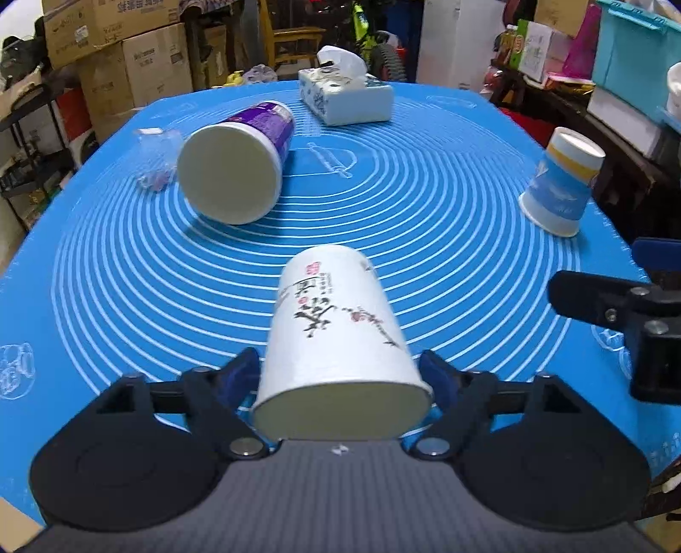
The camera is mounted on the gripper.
camera-to-bench at [425, 204] distance: 26 centimeters
farther from camera (the spot at pixel [486, 285] vs the white calligraphy cup at [337, 335]): the spot at pixel [486, 285]
the spot at pixel [513, 395] depth value: 8 centimeters
depth to the spot at pixel [595, 133]: 54 centimeters
